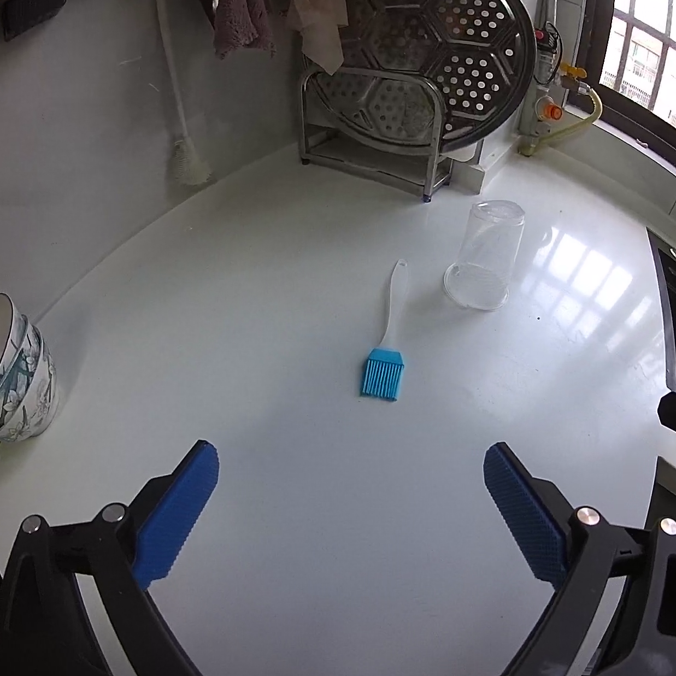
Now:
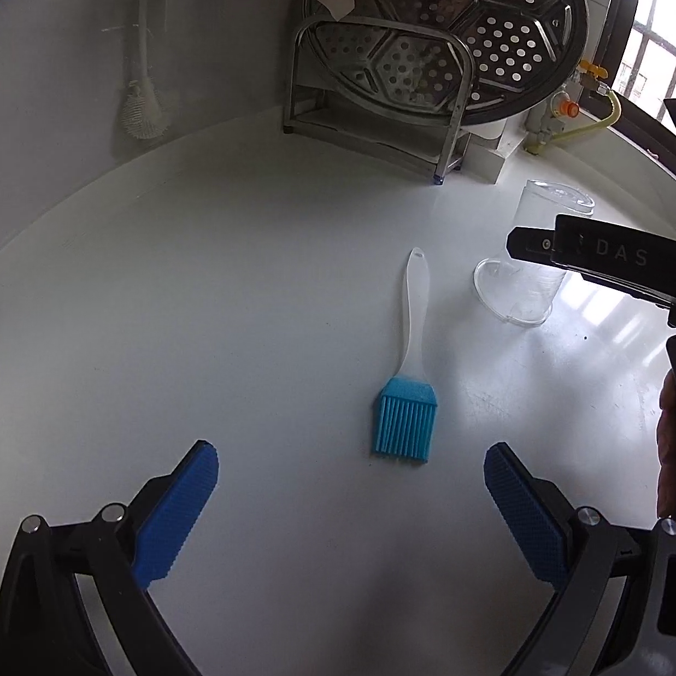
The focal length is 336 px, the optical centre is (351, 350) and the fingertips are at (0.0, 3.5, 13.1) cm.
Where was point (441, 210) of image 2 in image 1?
[428, 223]
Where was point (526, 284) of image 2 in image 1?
[485, 278]
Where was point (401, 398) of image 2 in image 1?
[380, 361]
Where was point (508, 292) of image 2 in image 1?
[469, 286]
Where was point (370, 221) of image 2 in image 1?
[369, 239]
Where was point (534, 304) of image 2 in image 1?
[491, 293]
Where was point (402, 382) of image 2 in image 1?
[381, 351]
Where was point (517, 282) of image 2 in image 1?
[477, 277]
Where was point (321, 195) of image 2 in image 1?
[332, 221]
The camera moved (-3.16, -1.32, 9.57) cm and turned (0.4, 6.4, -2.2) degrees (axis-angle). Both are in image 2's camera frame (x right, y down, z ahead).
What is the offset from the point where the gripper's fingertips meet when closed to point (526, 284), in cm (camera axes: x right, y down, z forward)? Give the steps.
Match in image 1: (485, 278)
Lens distortion: too large to triangulate
Depth ≈ 20.3 cm
Right of the camera ≈ 11.9 cm
Down from the camera ≈ -4.5 cm
Offset = (right, down, depth) - fingertips = (11.9, -4.5, 20.3) - (0.0, 3.5, 13.1) = (11.9, -8.0, 7.2) cm
Between the fingers? no
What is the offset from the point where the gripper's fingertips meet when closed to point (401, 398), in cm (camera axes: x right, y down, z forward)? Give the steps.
Match in image 1: (380, 361)
Lens distortion: small
Corrected for the turn = (380, 361) rotated by (-0.4, -6.4, 2.2) degrees = (342, 364)
Shift in x = 342 - 401 = -59 px
Pixels from centre = 342 - 351 = -9 px
Depth = (focal length · move right - pixels from centre · move ahead) / shift = (336 · (-3.16) - (-9) · 9.57) / (-59) = (-1061.76 - (-86.13)) / (-59) = -975.63 / (-59) = 16.5 cm
Right of the camera = (x - centre x) · depth / focal length = (401 - 351) · 16.5 / 336 = 2.5 cm
Down from the camera = (y - centre y) · depth / focal length = (398 - 350) · 16.5 / 336 = 2.4 cm
Offset = (right, down, depth) - fingertips = (2.5, 2.4, 16.5) - (0.0, 3.5, 13.1) = (2.5, -1.1, 3.4) cm
Between the fingers? no
